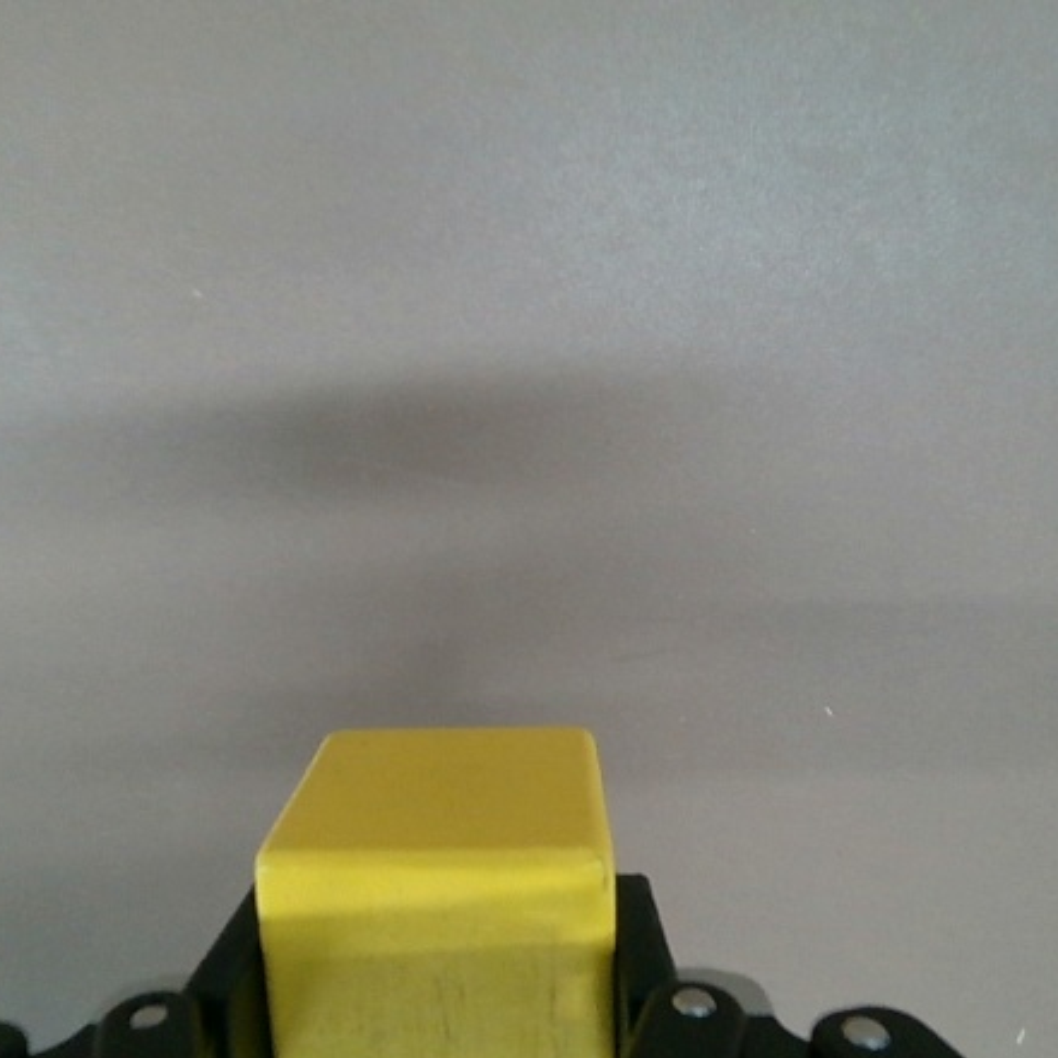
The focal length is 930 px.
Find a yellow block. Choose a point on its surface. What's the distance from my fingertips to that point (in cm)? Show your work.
Where the fingertips would meet: pixel (449, 919), depth ≈ 16.4 cm
Yellow block: pixel (438, 876), depth ≈ 12.4 cm
Forward = object depth - fingertip depth = 12.4 - 16.4 = -4.0 cm
Right of the fingertips ≈ 0.1 cm
Down from the fingertips ≈ -2.0 cm
Straight-line distance = sqrt(forward^2 + right^2 + down^2) = sqrt((-4.0)^2 + 0.1^2 + (-2.0)^2) = 4.5 cm
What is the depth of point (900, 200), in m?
0.233
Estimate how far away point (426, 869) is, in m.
0.125
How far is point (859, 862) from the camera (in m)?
0.283
